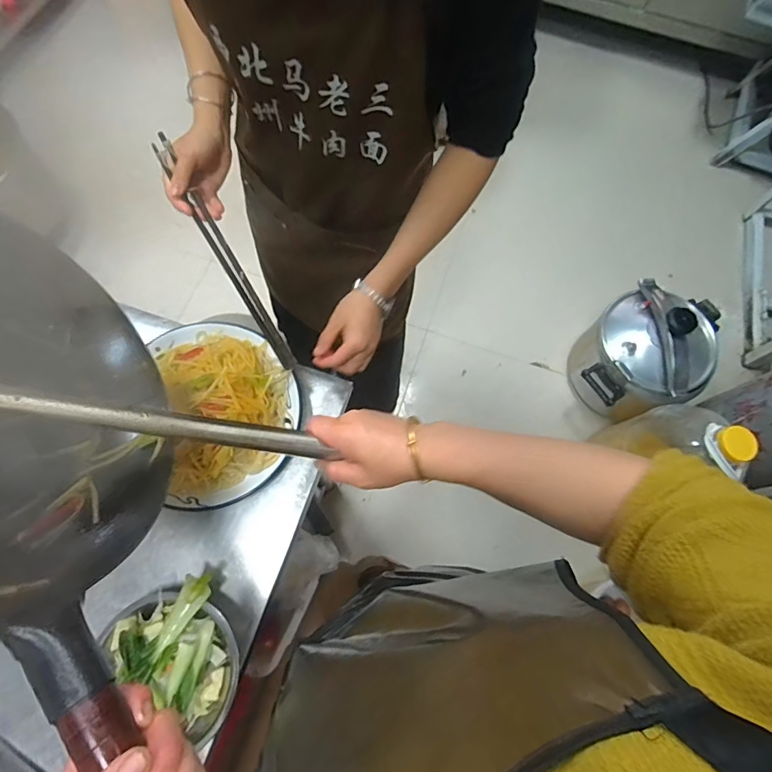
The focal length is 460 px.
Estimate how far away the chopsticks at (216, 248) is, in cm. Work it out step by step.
Edge pixels: (156, 134), (293, 371)
True span ≈ 35.2 cm
Span in pixels = √((293 - 156)² + (371 - 134)²) = 274 px
Distance from the camera = focal length · true span / span in pixels = 460 · 35.2 / 274 = 59.1 cm
